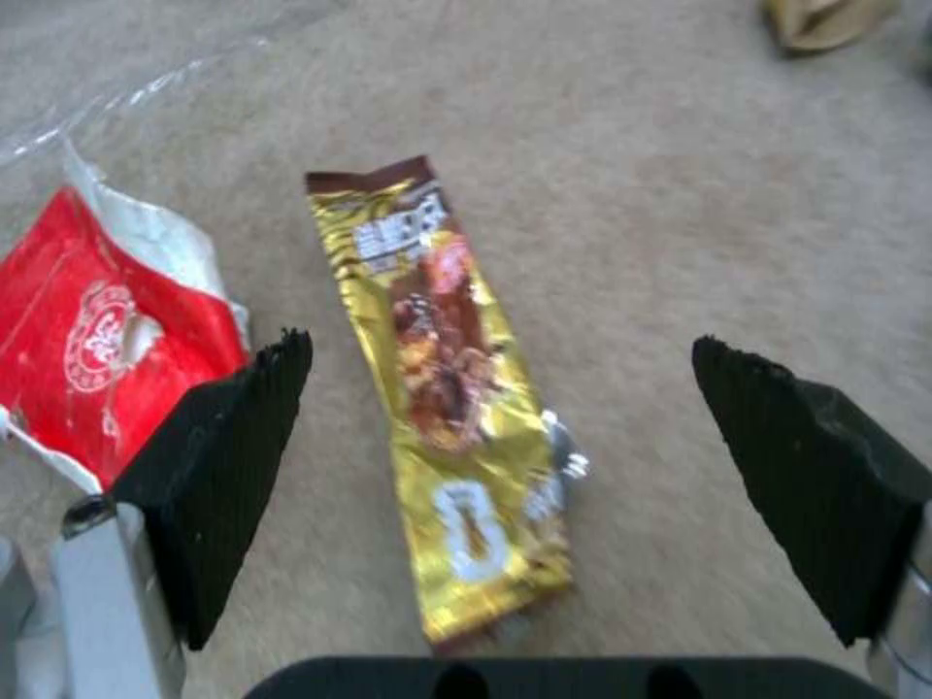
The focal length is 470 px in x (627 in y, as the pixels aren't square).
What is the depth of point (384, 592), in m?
0.181
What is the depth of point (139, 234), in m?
0.182
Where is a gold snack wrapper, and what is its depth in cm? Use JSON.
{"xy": [477, 482], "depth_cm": 17.1}
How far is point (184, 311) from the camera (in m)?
0.185
